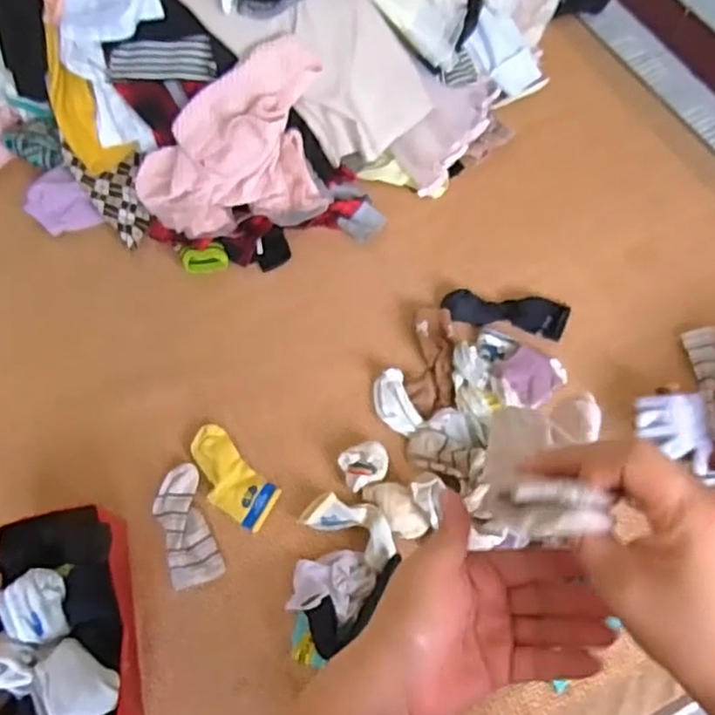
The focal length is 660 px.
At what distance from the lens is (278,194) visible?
1031mm

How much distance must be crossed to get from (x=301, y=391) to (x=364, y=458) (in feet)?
0.511

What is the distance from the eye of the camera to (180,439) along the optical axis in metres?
0.931

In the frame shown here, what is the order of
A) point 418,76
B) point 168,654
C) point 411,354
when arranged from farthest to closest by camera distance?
1. point 418,76
2. point 411,354
3. point 168,654

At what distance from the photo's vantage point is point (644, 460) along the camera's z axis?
294 millimetres

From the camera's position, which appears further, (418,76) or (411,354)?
(418,76)

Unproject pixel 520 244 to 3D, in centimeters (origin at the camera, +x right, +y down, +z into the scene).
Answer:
(25.2, -17.5, 102.8)

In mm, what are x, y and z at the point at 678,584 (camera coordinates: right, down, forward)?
(138, 98, 286)

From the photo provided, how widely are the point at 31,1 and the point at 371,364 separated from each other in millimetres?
778

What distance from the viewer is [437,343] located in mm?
940

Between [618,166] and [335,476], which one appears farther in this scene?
[618,166]

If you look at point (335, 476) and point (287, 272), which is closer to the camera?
point (335, 476)

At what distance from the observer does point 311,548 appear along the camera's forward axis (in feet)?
2.814

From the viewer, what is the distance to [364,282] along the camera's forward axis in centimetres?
101.4

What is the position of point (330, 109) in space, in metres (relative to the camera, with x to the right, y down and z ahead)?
(-0.040, -0.377, 1.010)

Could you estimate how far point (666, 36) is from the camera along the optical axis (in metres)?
1.805

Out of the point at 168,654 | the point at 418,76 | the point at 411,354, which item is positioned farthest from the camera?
the point at 418,76

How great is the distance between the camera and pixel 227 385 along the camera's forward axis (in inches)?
38.54

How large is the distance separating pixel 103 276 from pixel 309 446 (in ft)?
1.423

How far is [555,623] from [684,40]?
185.8cm

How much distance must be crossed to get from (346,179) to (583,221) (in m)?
0.376

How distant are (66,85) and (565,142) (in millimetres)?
828

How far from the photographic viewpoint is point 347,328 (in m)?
0.996
